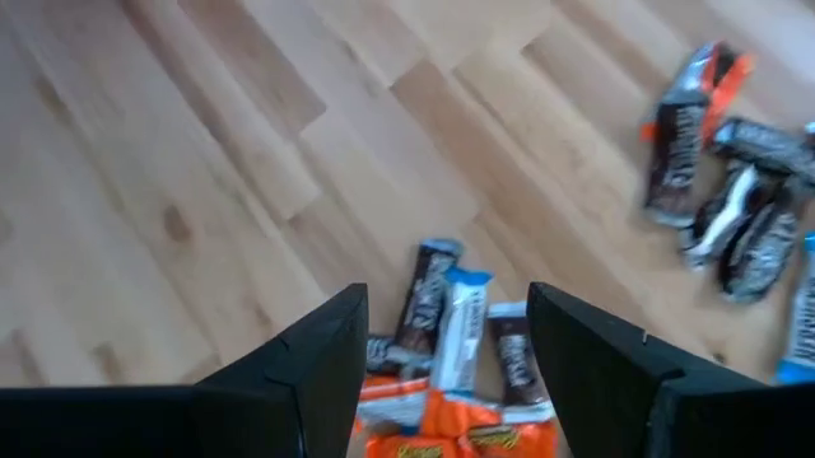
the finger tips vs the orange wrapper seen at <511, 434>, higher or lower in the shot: higher
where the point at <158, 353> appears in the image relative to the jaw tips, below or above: below
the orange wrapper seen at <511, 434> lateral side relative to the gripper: right
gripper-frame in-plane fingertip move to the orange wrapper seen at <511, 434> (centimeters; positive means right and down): 4.9, 15.3
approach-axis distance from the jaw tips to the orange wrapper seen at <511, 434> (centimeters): 10.0
